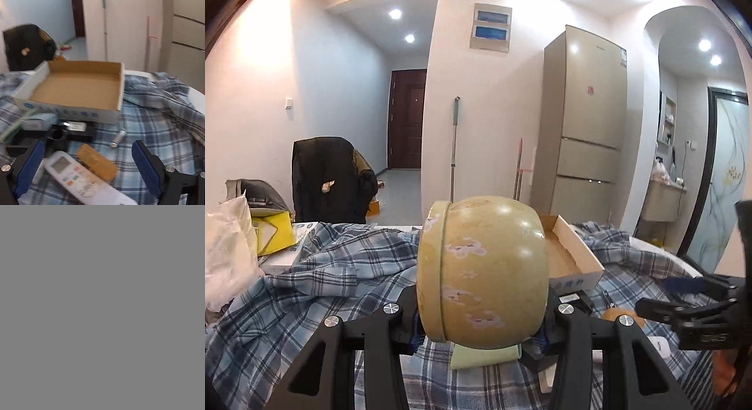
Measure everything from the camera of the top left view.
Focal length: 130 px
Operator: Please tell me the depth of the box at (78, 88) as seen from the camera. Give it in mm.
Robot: Estimated at 339 millimeters.
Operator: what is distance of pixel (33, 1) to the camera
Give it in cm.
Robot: Somewhere near 185.6 centimeters.
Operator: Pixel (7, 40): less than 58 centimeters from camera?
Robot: no
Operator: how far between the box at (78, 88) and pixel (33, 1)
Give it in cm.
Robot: Somewhere around 285.6 centimeters.
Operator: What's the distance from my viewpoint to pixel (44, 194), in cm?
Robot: Close to 14.4 centimeters.
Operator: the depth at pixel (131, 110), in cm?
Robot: Its depth is about 28.6 centimeters.
